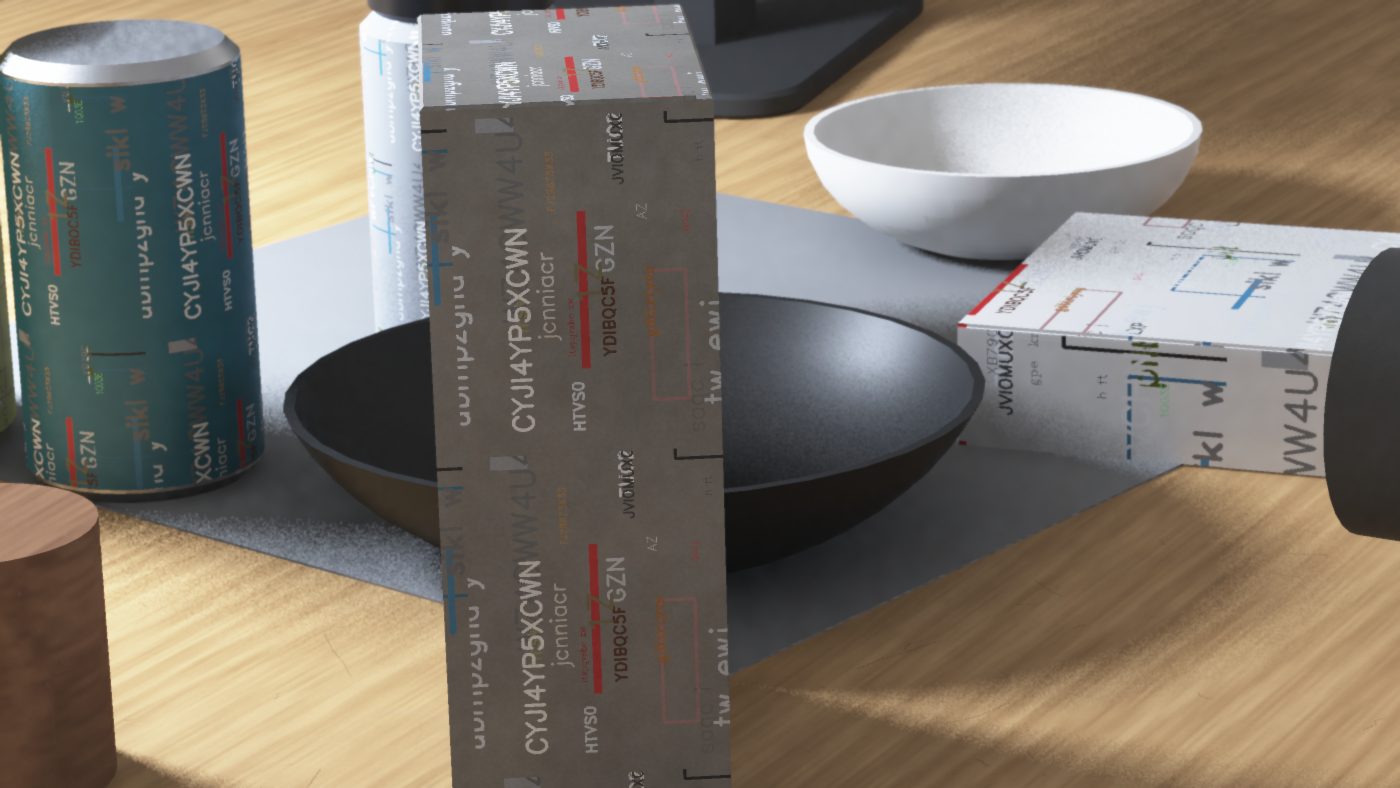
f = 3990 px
Between the can located at 132,258 and the bowl located at 999,145, the lens is nearest to the can.
Of the spot at pixel 201,94 and the box located at 576,397, the more distant from the viewpoint is the spot at pixel 201,94.
In camera coordinates, the spot at pixel 250,726 has a depth of 93 cm.
From the lens, the spot at pixel 1273,376 is about 108 cm away.
The distance between the camera and the spot at pixel 971,705 comes out to 93 cm.
